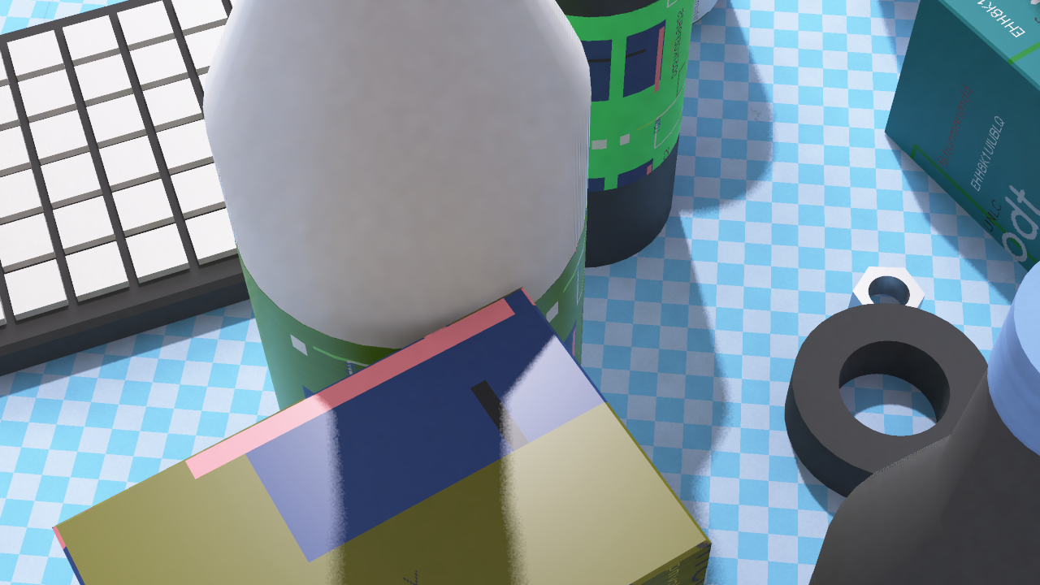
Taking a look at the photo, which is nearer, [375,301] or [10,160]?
[375,301]

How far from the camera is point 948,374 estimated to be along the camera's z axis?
1.565 ft

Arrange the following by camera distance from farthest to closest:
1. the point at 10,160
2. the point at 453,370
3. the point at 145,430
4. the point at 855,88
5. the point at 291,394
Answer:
the point at 855,88 → the point at 10,160 → the point at 145,430 → the point at 291,394 → the point at 453,370

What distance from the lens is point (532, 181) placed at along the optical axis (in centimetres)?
30.4

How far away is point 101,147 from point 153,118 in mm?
19

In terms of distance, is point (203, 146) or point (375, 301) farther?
point (203, 146)

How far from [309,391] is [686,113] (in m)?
0.24

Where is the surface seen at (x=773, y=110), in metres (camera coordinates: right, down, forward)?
(0.087, -0.062, 0.558)

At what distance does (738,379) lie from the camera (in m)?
0.50

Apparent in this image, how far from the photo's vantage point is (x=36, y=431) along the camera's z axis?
492 millimetres

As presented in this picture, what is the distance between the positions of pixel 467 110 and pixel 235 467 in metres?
0.08

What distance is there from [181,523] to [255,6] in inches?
3.69

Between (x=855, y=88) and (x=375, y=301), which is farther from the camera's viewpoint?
(x=855, y=88)

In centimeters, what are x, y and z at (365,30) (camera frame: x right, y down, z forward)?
(-2.6, -4.4, 27.7)

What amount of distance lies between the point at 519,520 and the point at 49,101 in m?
0.31

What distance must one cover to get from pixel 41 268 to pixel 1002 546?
0.33m

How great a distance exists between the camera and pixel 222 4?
1.854ft

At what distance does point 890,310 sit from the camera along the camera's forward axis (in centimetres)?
49.0

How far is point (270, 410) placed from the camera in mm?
495

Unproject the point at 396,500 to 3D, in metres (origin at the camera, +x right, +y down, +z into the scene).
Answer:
(-0.023, 0.038, 0.299)

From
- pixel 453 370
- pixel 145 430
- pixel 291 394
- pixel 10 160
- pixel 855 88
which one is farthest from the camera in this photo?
pixel 855 88

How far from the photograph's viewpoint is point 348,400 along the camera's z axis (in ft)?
1.02

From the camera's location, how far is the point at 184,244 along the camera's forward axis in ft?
1.68
